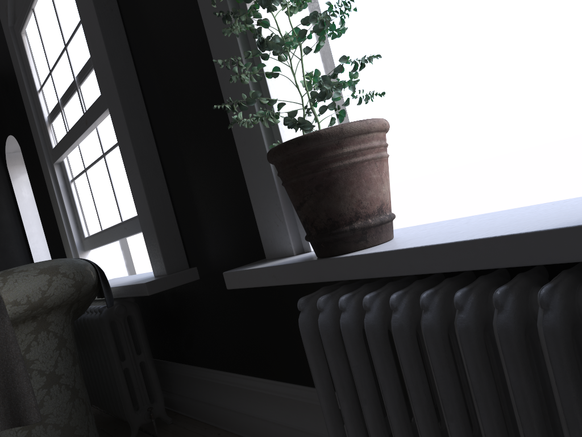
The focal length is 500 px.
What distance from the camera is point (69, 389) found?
2240mm

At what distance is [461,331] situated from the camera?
3.34ft

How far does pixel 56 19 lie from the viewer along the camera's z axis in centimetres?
324

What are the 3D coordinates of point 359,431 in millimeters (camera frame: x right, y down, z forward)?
(187, 552, 1372)

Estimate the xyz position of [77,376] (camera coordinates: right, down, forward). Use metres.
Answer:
(-1.00, 0.69, 2.35)

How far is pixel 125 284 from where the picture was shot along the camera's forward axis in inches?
112

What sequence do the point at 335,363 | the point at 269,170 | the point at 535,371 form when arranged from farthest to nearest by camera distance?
1. the point at 269,170
2. the point at 335,363
3. the point at 535,371

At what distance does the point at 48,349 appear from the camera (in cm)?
216

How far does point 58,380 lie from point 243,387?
86 cm

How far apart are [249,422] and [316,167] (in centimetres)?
167

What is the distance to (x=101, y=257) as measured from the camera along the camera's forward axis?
4.17 metres

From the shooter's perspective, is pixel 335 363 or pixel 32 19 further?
pixel 32 19

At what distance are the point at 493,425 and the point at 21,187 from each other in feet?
19.5

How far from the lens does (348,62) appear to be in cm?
143

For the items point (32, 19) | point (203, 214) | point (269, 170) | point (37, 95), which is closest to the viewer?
point (269, 170)

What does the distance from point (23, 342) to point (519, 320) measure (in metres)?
1.90

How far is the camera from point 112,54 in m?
2.65

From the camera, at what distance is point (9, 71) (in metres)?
4.72

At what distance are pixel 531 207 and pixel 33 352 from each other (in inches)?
76.8

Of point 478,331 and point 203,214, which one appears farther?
point 203,214

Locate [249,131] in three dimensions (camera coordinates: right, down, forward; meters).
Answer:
(-0.15, -0.35, 1.83)

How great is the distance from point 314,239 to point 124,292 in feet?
5.55

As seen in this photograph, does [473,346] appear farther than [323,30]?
No
